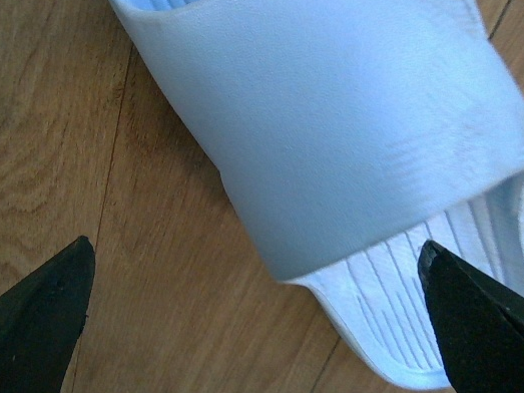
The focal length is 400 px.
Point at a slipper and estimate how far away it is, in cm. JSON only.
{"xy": [323, 55], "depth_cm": 9.0}
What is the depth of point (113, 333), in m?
0.179
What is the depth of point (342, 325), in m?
0.149
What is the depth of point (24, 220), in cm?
15.8
